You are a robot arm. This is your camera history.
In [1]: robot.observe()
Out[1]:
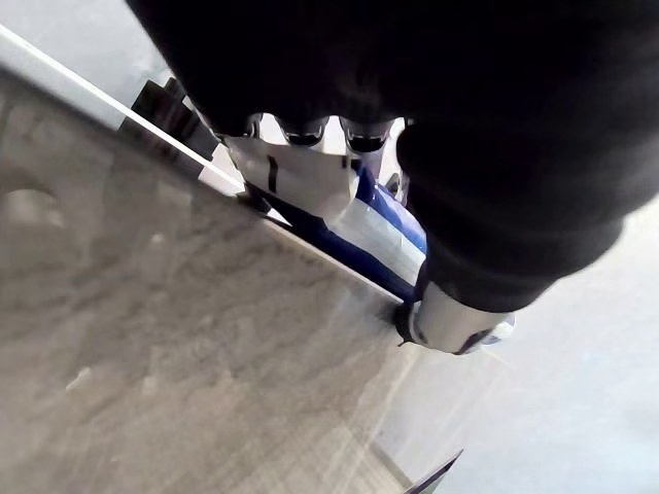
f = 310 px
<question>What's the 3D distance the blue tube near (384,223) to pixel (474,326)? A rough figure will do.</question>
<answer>5 cm</answer>
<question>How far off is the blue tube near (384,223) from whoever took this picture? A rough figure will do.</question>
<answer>11 cm</answer>
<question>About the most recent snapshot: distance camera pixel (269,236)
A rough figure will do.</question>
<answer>6 cm</answer>
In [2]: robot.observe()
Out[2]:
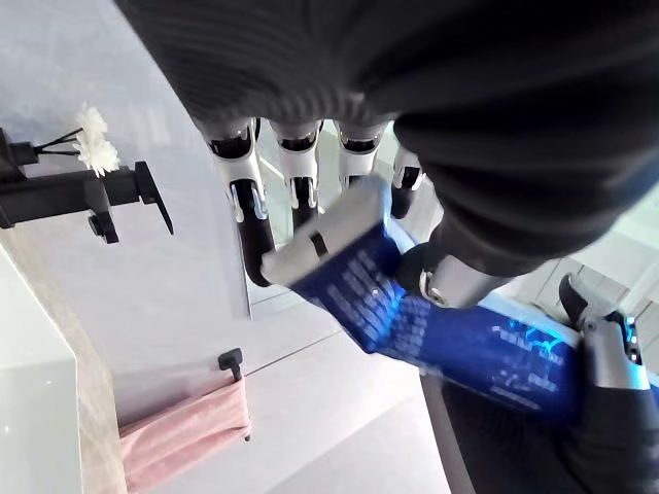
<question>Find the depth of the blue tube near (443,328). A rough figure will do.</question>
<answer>12 cm</answer>
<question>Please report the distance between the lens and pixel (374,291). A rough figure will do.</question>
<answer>11 cm</answer>
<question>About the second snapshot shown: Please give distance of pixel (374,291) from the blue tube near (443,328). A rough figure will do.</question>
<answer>4 cm</answer>
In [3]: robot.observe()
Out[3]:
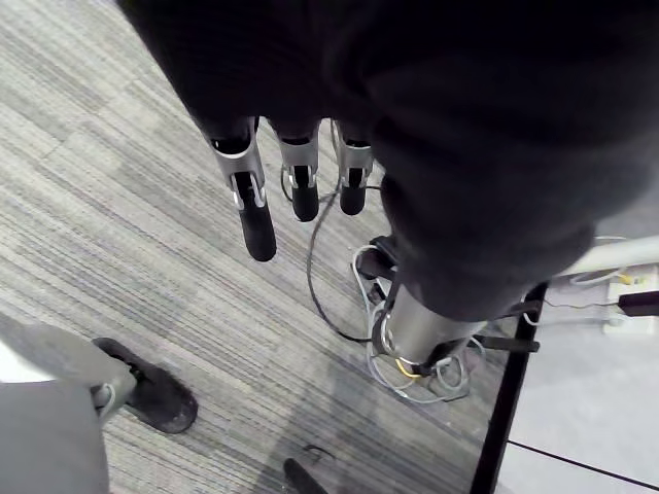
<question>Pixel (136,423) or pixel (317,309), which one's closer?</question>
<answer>pixel (136,423)</answer>
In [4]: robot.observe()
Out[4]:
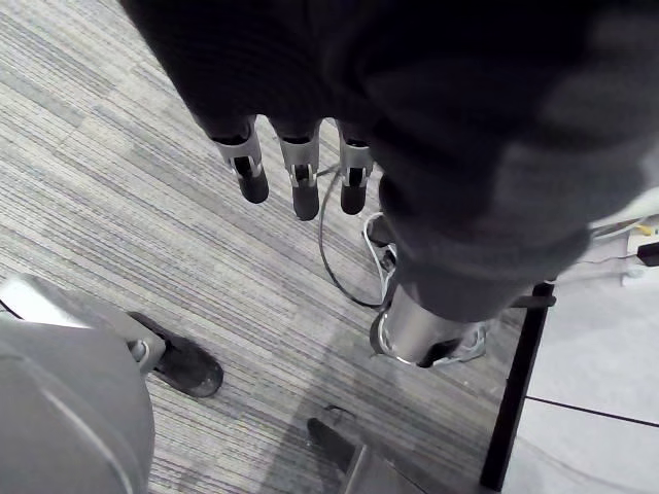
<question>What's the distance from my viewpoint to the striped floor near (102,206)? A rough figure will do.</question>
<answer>51 cm</answer>
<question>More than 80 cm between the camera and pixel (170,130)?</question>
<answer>no</answer>
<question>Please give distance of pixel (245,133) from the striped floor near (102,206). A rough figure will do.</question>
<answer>54 cm</answer>
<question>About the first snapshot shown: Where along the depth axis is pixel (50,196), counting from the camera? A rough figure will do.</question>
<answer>7 cm</answer>
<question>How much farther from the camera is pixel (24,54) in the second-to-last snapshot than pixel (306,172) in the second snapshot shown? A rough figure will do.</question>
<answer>35 cm</answer>
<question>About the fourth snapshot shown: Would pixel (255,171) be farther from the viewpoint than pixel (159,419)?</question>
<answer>no</answer>
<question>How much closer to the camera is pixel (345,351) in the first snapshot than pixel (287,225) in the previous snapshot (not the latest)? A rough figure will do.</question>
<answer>53 cm</answer>
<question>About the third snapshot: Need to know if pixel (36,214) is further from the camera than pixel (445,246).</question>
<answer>yes</answer>
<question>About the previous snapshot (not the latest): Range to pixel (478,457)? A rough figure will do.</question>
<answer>70 cm</answer>
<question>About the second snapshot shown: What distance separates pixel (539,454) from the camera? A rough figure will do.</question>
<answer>13 cm</answer>
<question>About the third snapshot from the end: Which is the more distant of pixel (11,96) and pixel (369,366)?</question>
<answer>pixel (369,366)</answer>
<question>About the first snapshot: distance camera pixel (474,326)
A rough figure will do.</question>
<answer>9 cm</answer>
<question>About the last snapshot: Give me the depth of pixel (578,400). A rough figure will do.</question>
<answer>60 cm</answer>
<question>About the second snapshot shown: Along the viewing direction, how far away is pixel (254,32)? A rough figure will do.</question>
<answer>5 cm</answer>
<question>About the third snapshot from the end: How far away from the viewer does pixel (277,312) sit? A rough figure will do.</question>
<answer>79 cm</answer>
